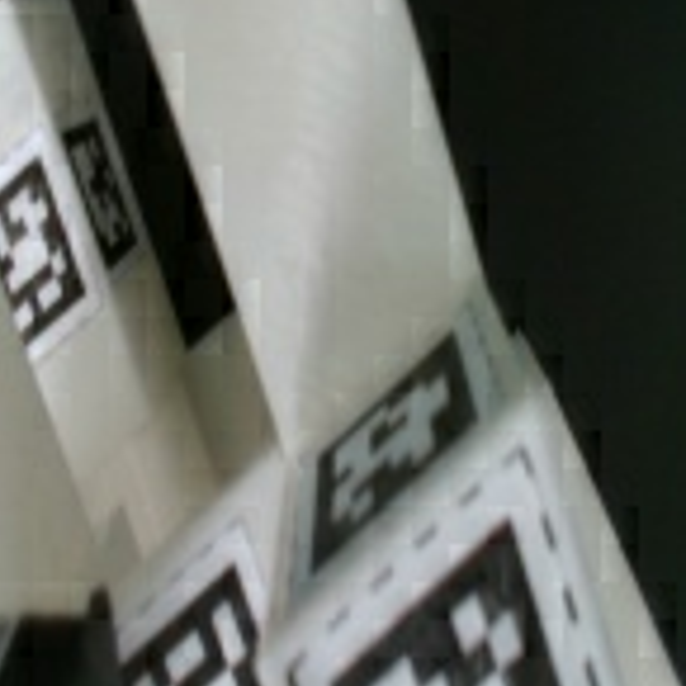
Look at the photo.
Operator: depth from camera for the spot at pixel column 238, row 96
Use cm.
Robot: I'd say 9.7 cm.
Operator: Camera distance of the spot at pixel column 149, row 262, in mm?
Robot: About 195 mm.
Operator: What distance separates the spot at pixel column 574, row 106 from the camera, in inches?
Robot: It's roughly 7.6 in from the lens.
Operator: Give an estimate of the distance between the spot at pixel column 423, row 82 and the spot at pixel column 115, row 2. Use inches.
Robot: They're about 4.8 in apart.
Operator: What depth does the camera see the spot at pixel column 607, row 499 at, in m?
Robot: The camera is 0.207 m from the spot at pixel column 607, row 499.
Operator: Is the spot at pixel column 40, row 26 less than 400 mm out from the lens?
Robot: yes
